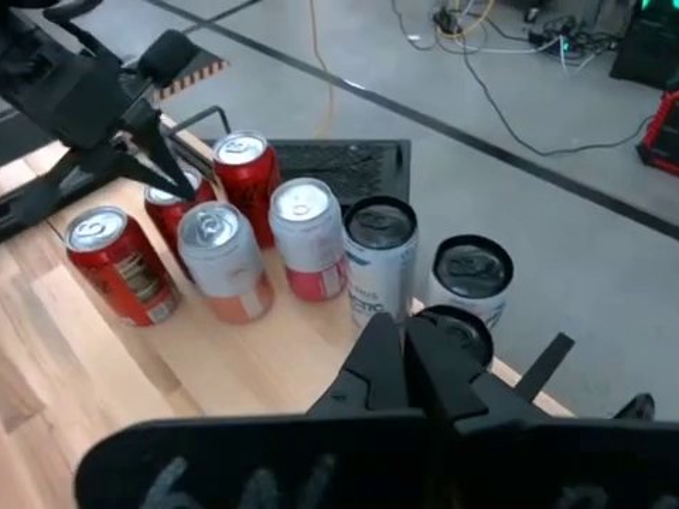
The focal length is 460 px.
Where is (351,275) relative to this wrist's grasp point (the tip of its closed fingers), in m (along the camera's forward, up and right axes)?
(0.253, 0.003, -0.006)

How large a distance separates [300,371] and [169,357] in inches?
5.30

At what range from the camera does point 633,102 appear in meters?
2.114

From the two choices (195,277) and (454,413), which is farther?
(195,277)

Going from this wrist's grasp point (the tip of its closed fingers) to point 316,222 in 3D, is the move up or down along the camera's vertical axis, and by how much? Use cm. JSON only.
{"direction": "up", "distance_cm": 4.7}

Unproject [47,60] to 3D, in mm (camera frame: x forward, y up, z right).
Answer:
(319, 133, -200)

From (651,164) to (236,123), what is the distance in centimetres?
190.6

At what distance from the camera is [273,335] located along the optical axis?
0.461 meters

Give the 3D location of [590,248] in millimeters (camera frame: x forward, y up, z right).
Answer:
(1577, 23, 897)

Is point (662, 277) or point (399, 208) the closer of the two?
point (399, 208)

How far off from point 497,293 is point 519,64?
254.8 cm

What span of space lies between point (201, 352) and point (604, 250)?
5.070ft

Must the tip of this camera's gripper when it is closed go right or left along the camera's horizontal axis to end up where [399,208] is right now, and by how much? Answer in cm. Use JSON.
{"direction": "right", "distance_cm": 3.0}

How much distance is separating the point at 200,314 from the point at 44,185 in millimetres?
199

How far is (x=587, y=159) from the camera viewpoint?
188.4 centimetres

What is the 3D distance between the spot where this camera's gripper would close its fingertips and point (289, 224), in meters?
0.299

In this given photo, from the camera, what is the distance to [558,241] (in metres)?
1.612

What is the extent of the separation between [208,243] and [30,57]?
0.579 ft

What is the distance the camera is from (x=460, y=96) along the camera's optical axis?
7.511ft

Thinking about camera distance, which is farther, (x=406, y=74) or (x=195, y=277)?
(x=406, y=74)

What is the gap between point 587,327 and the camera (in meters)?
1.376

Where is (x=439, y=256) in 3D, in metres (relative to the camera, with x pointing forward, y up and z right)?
(0.313, -0.002, 0.070)

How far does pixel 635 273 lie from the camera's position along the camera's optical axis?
1.485 m

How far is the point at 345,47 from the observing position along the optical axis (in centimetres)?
274.2

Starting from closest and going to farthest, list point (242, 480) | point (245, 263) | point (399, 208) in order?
point (242, 480) → point (399, 208) → point (245, 263)

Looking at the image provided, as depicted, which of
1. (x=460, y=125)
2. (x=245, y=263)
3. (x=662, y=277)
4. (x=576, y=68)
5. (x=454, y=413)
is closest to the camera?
(x=454, y=413)

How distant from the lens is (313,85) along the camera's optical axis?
98.64 inches
